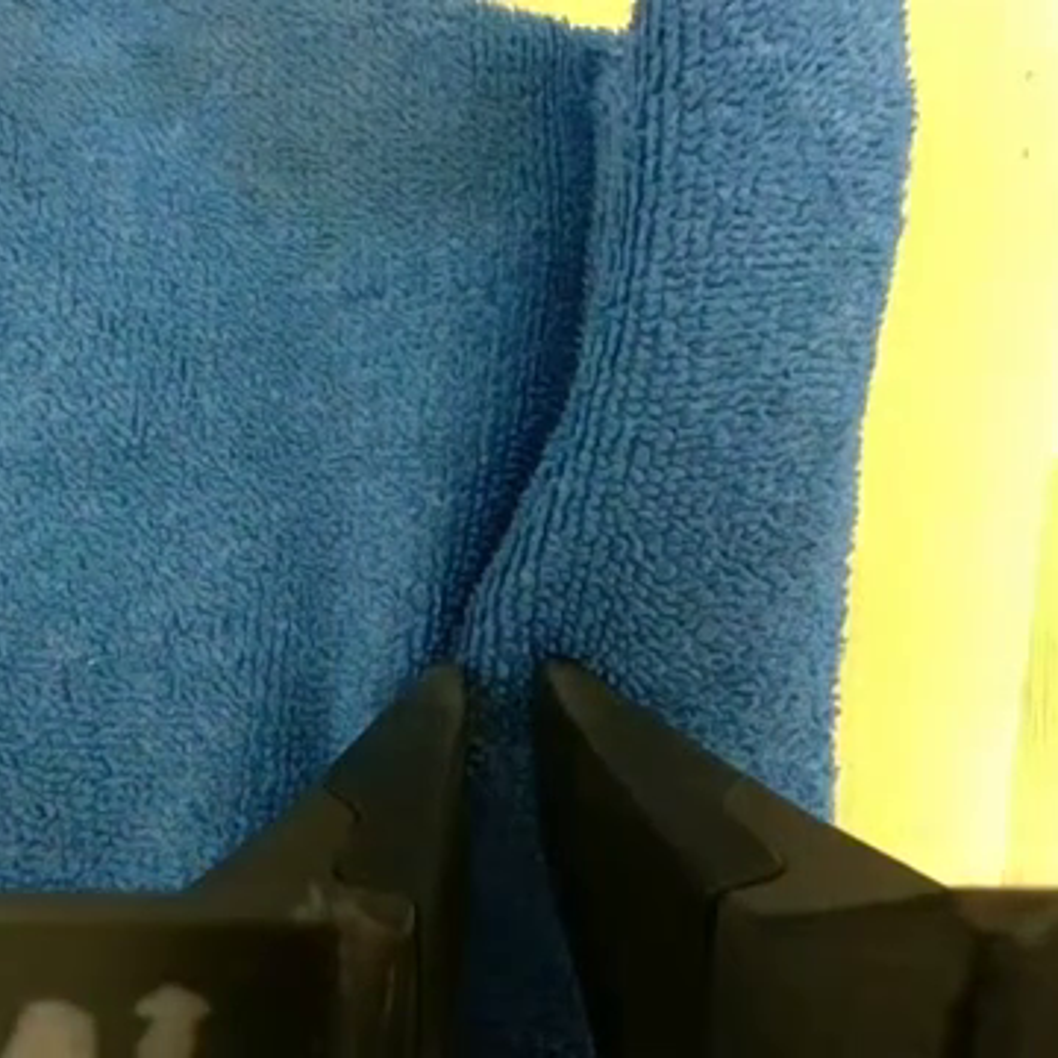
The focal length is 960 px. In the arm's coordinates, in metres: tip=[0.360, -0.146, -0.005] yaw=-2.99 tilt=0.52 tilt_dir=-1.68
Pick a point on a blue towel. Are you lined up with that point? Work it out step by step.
Blue towel: at (506, 603)
Going straight down, the gripper lands at: (489, 704)
Gap right in the image ≈ 0.000 m
Gap up in the image ≈ 0.010 m
Image right, in the arm's axes = (cos(yaw), sin(yaw)) = (cos(-2.99), sin(-2.99)) = (-0.989, -0.151)
Image up, in the arm's axes = (-sin(yaw), cos(yaw)) = (0.151, -0.989)
Move = gap right × image right + gap up × image up = 0.000 × (-0.989, -0.151) + 0.010 × (0.151, -0.989) = (0.002, -0.010) m
New position = tip + move = (0.360, -0.146) + (0.002, -0.010) = (0.362, -0.156) m
Distance to move = √(0.002² + (-0.010)²) = 0.010 m
Lined up (within 0.02 m)? 0.010 < 0.02, so yes
